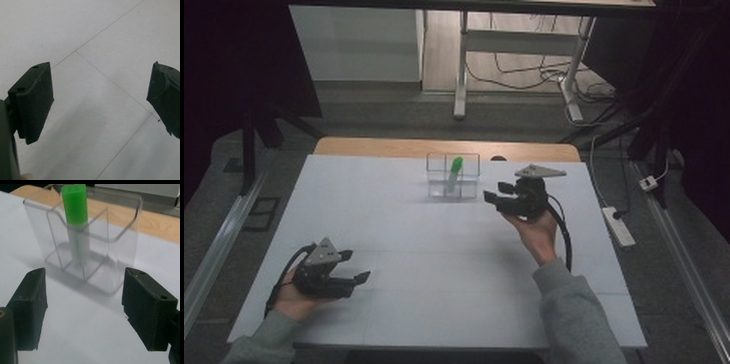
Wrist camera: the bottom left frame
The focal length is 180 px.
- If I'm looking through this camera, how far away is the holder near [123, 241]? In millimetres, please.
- roughly 190 mm
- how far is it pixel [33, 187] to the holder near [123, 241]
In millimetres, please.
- roughly 491 mm
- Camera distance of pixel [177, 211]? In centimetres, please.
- roughly 146.4 cm
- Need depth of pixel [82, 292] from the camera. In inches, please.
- roughly 9.5 in
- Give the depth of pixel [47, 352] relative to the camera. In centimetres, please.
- roughly 19.1 cm
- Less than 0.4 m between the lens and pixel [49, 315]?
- yes
